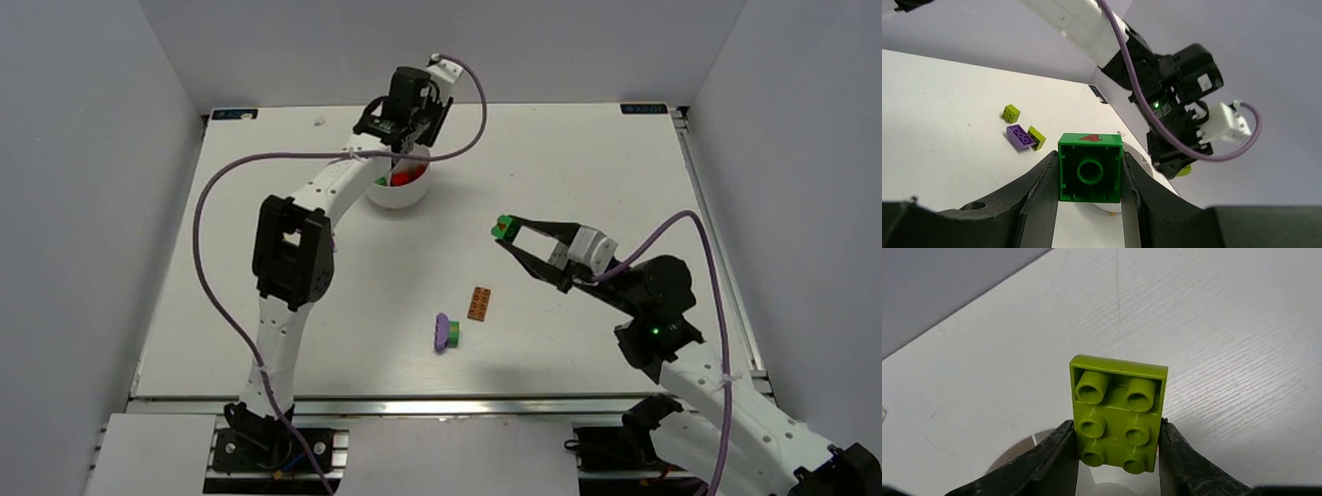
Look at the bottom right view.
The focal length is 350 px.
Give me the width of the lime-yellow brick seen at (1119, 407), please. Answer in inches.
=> approximately 1.3 in
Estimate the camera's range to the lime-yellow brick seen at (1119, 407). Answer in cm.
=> approximately 12.5 cm
